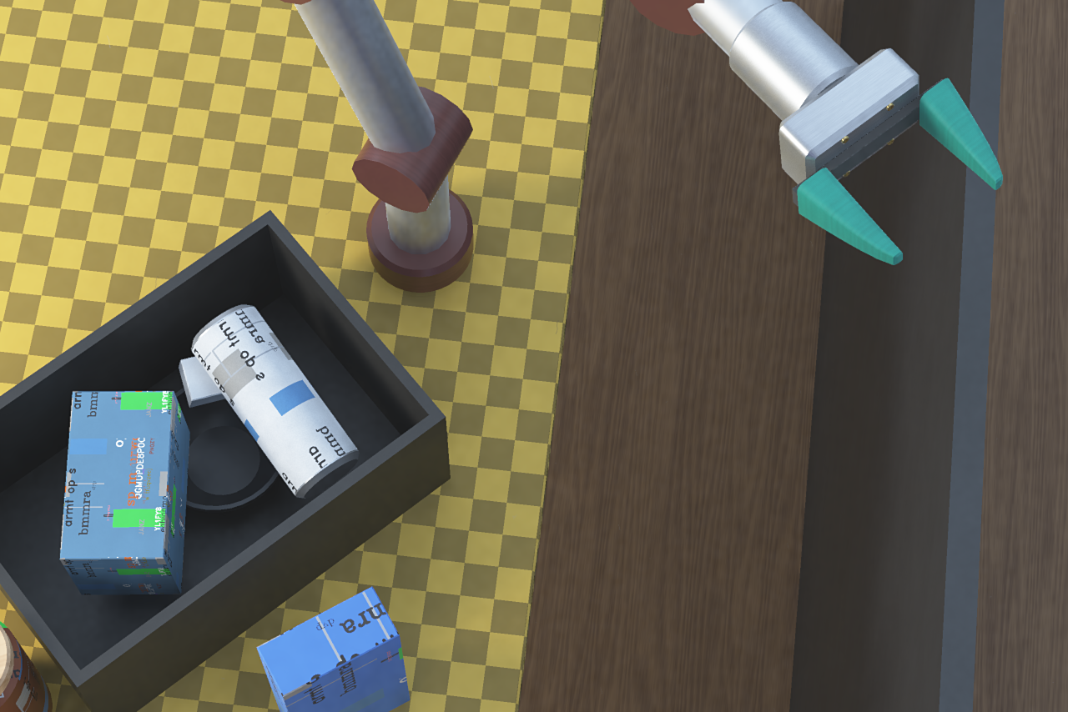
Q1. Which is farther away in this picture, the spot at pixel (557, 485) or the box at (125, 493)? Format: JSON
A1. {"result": "spot at pixel (557, 485)"}

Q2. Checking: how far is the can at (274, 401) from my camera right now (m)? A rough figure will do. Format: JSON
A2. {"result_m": 1.6}

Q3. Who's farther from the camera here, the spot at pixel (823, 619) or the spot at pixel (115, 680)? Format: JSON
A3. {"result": "spot at pixel (823, 619)"}

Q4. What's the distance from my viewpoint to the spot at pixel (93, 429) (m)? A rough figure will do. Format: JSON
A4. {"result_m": 1.6}

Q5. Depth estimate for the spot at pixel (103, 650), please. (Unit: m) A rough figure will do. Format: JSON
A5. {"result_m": 1.6}

